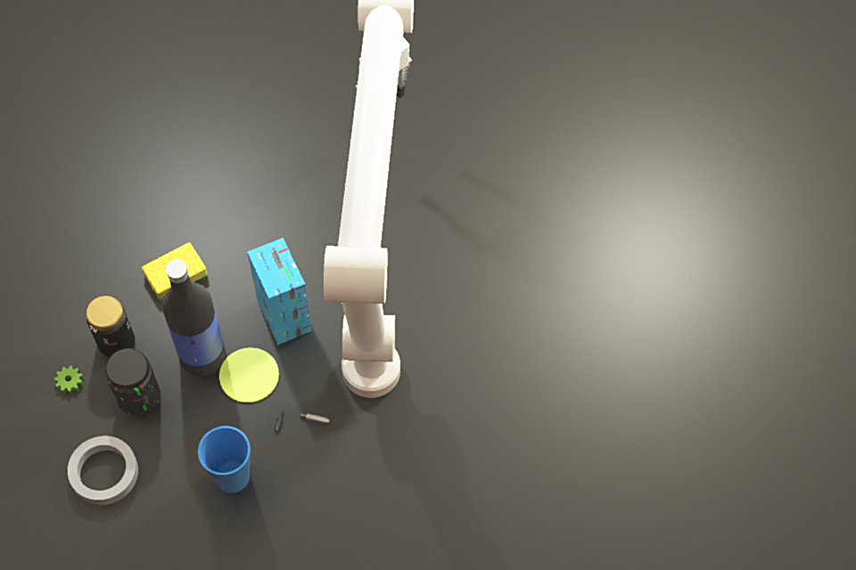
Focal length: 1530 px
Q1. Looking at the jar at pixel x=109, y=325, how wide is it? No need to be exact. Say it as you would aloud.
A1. Six centimetres

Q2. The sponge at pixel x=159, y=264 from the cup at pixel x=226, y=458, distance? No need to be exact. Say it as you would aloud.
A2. Thirty-six centimetres

